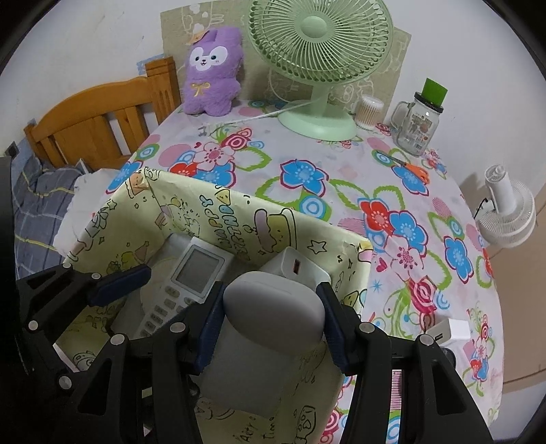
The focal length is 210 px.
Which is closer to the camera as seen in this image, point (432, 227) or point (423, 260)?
point (423, 260)

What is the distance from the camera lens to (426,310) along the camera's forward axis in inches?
7.42

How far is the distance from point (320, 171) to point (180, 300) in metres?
0.258

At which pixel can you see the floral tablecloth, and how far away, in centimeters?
(307, 178), 29.1 centimeters

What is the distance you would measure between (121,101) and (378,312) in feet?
2.432

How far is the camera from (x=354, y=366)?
61 millimetres

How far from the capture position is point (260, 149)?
326 mm

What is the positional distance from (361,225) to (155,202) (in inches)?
9.28

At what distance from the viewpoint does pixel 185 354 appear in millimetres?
65

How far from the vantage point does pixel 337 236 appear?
0.128 meters

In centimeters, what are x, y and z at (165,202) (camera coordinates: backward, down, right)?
(-16.9, -2.8, -9.5)

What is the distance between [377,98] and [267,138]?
13.06 inches

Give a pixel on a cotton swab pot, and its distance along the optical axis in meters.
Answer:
(369, 108), 0.367 meters

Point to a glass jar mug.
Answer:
(418, 119)

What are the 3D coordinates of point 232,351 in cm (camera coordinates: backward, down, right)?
(-15.8, 10.1, -3.3)

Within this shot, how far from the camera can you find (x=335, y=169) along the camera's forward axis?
0.309m

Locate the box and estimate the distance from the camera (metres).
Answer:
(190, 212), 0.163 metres

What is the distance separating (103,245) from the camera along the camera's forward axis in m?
0.128

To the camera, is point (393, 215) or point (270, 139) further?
point (270, 139)

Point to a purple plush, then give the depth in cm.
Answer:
[212,71], 31.6 cm

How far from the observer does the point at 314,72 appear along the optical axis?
0.788 feet

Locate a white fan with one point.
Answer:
(508, 212)
